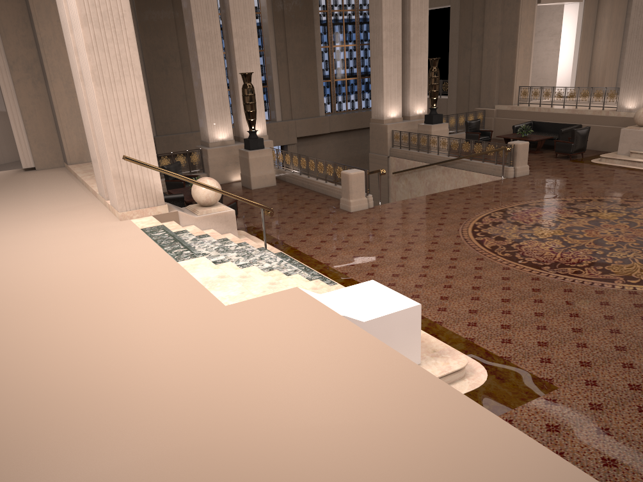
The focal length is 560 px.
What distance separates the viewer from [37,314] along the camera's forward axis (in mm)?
5356

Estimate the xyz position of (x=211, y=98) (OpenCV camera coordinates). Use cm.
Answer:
(-291, -373, 1545)

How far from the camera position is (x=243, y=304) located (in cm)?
528

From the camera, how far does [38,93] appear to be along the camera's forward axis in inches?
528

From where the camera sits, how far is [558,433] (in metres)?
4.65

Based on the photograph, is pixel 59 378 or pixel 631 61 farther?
pixel 631 61

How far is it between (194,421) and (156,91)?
19516 mm

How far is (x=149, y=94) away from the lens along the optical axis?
21155mm

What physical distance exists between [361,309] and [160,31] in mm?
18405

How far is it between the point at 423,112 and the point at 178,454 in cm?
1726

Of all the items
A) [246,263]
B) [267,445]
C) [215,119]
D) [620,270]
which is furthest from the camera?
[215,119]

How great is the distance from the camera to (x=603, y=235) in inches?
379

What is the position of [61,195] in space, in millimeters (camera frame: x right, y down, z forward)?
(-4876, -846, 10734)

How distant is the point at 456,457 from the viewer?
3.04 m

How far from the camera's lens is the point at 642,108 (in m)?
14.9

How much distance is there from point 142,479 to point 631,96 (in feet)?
55.9

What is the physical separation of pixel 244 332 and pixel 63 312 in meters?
1.93

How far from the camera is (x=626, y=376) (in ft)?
17.8

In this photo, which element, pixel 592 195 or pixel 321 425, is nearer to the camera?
pixel 321 425

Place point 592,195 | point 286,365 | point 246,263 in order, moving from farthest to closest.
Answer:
point 592,195 → point 246,263 → point 286,365

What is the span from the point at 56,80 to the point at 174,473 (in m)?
12.1

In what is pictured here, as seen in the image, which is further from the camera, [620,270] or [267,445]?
[620,270]

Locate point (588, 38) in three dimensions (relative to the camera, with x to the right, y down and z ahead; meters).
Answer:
(9.97, -7.50, 22.04)
